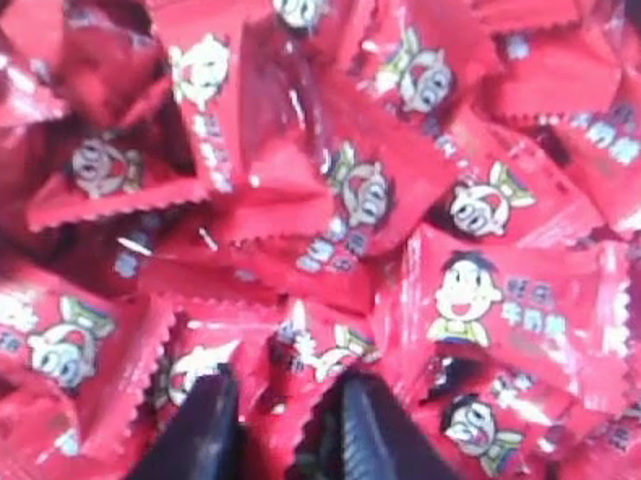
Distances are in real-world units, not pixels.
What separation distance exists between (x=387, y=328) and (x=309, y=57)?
52mm

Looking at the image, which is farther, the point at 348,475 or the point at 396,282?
the point at 396,282

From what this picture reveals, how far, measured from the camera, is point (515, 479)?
14.9 centimetres

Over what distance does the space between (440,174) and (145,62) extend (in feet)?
0.187

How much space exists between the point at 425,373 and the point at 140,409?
0.053m

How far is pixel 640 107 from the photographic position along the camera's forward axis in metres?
0.141

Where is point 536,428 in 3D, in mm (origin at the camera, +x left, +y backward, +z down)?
(-39, -147, 34)

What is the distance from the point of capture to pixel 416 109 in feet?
0.475

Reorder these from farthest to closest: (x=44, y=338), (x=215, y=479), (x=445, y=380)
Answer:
(x=445, y=380) → (x=44, y=338) → (x=215, y=479)

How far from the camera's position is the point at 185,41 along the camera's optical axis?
13.1 cm

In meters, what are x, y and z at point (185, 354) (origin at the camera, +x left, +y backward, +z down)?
(0.025, -0.148, 0.021)

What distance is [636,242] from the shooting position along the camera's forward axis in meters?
0.151

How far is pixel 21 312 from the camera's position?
13.4 cm

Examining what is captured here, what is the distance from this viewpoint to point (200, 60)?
0.422 ft

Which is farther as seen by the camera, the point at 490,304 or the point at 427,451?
the point at 490,304

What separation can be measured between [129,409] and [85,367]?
11mm

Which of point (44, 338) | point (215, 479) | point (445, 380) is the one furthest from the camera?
point (445, 380)

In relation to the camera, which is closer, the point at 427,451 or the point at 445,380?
the point at 427,451

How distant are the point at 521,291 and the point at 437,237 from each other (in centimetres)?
1.8

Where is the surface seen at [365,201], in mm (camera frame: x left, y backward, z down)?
(-8, -143, -7)

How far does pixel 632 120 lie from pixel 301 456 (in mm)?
85

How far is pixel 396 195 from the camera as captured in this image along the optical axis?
0.480 ft

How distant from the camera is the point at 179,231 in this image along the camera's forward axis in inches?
6.02
